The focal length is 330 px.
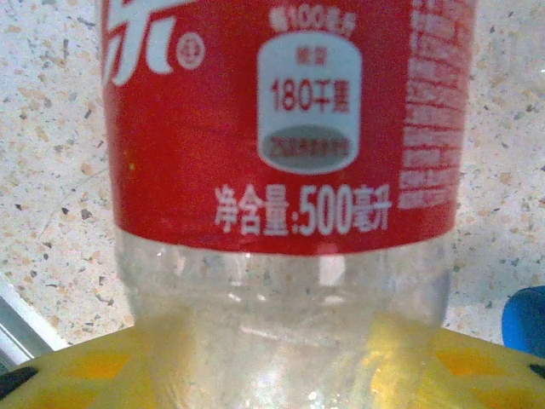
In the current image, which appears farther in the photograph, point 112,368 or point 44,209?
point 44,209

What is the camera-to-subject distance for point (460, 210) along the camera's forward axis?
3.83 inches

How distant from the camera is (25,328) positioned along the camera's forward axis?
108 millimetres

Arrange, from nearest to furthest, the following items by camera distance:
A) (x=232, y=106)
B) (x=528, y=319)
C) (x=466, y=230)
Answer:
1. (x=232, y=106)
2. (x=528, y=319)
3. (x=466, y=230)

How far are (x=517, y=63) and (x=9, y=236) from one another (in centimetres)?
15.7

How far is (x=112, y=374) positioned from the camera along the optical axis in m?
0.063

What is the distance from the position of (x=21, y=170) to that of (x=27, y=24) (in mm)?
41

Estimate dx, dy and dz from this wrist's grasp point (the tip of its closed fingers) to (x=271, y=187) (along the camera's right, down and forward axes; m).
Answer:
(-0.002, -0.038, -0.037)

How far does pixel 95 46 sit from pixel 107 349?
0.261ft

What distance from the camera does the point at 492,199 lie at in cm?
9.6

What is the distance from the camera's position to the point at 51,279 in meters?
0.105

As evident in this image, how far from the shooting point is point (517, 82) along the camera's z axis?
9.1 centimetres

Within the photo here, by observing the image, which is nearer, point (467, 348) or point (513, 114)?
point (467, 348)

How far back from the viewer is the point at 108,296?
0.346ft

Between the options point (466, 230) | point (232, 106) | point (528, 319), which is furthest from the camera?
point (466, 230)

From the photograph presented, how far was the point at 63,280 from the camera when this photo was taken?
0.105 m

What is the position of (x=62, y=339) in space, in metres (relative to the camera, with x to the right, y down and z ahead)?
(-0.070, 0.043, 0.109)

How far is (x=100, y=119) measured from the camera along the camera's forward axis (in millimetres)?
96

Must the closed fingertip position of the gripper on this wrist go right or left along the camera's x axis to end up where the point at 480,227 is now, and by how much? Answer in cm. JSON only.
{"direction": "right", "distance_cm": 6.0}

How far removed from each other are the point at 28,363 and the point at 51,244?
0.048 meters

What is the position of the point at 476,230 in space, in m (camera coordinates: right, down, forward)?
(0.060, 0.007, 0.098)

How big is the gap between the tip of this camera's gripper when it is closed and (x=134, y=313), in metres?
0.041

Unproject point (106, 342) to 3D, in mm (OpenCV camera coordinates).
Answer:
(-37, 30, 73)

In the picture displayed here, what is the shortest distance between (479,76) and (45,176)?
0.128 meters

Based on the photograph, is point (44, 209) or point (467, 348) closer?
point (467, 348)

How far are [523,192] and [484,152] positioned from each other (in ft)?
0.055
